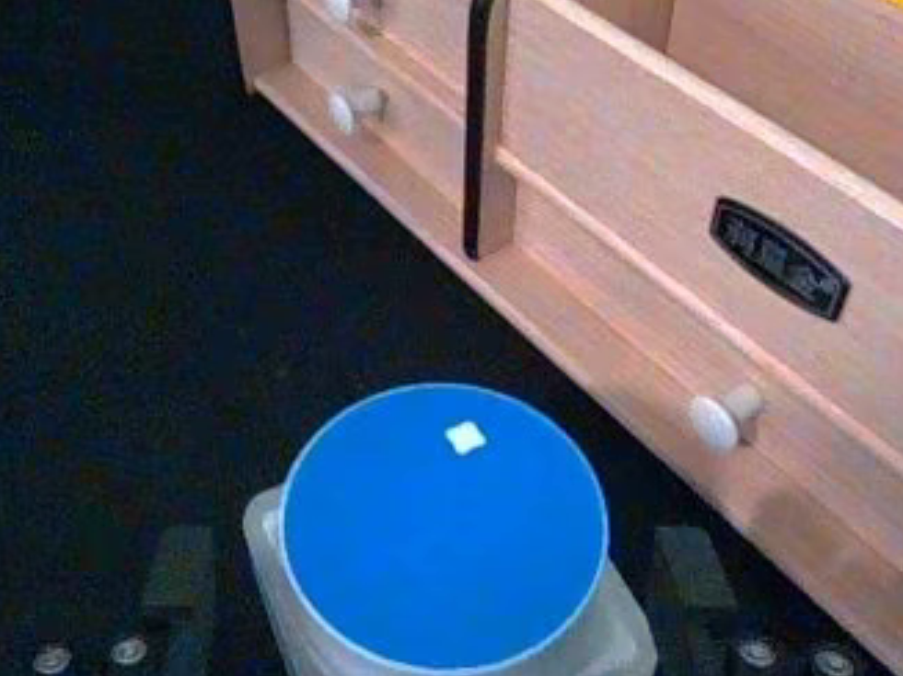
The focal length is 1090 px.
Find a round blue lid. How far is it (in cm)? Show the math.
Pixel: (448, 522)
Endpoints: (283, 529), (606, 529)
Size in pixels = 606 - 283 = 323 px
True size ≈ 5.2 cm
Depth = focal length · true size / size in pixels = 1090 · 5.2 / 323 = 17.5 cm
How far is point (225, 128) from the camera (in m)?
0.344
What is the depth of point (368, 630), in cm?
16.4
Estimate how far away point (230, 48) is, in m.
0.376
